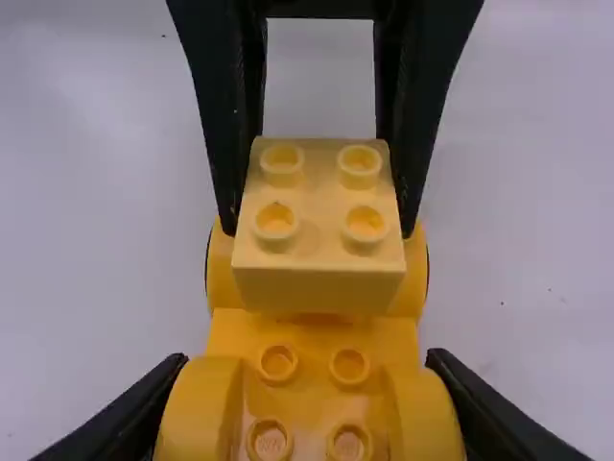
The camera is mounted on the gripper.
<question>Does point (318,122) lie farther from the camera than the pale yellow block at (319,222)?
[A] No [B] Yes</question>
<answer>B</answer>
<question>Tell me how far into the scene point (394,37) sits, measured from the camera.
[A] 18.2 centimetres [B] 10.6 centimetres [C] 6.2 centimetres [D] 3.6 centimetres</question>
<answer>B</answer>
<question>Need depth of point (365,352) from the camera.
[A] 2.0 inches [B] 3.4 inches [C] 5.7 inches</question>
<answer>B</answer>
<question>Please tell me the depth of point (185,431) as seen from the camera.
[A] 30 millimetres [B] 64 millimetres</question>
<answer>B</answer>
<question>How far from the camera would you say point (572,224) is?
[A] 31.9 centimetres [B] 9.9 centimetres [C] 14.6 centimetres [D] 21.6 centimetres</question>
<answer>C</answer>
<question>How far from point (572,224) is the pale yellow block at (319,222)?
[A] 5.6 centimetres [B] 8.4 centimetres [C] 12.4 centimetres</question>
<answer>C</answer>
